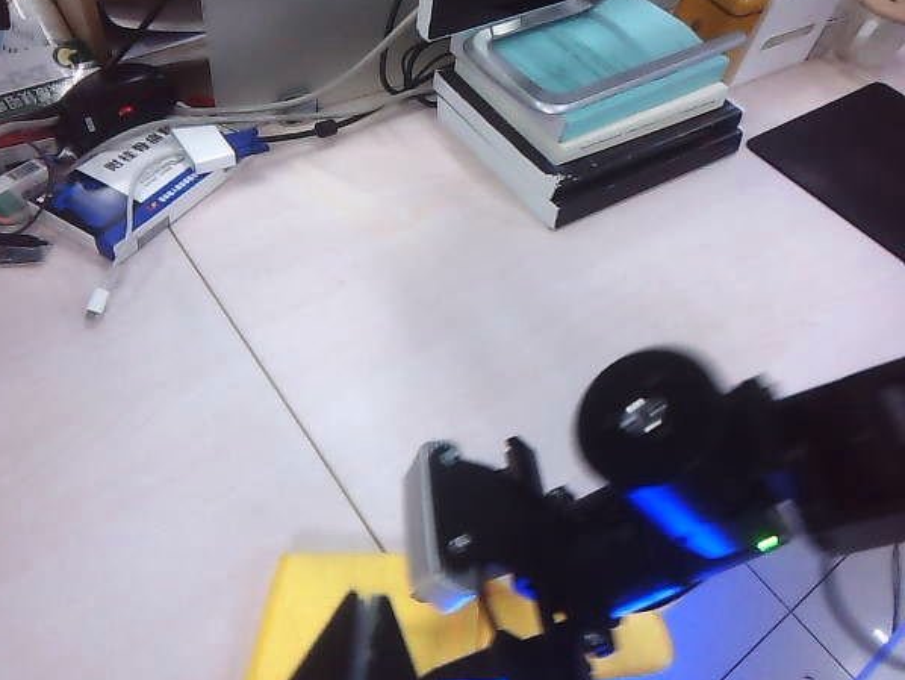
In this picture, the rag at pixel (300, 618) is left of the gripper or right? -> left
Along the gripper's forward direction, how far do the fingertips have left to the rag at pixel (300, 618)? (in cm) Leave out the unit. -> 21.3
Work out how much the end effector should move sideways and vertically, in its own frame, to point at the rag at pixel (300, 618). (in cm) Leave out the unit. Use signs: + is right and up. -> [-7.3, -27.3]
